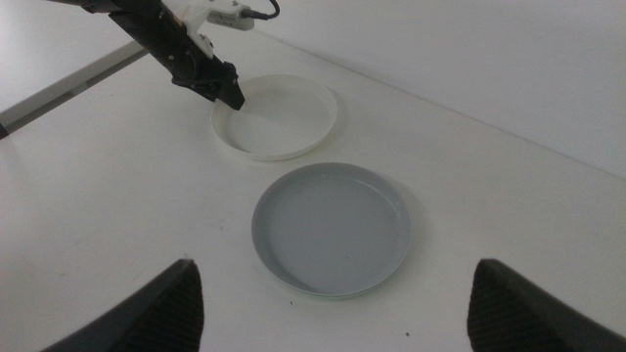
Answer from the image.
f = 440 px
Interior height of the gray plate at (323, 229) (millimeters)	11 mm
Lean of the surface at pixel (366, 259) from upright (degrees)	89 deg
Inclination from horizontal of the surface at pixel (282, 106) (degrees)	0 deg
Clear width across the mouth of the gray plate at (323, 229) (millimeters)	177 mm
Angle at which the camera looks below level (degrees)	47 deg
